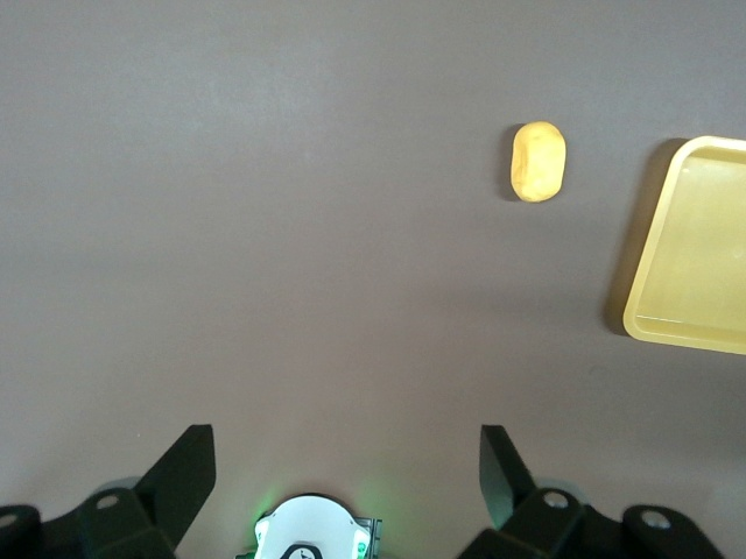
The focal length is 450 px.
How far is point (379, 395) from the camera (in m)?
0.671
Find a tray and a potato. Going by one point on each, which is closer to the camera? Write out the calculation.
Tray: at (687, 267), depth ≈ 59.0 cm
Potato: at (537, 160), depth ≈ 53.0 cm
Depths: 53.0 < 59.0
Closer: potato
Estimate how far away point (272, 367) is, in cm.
66.8
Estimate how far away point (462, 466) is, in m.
0.699
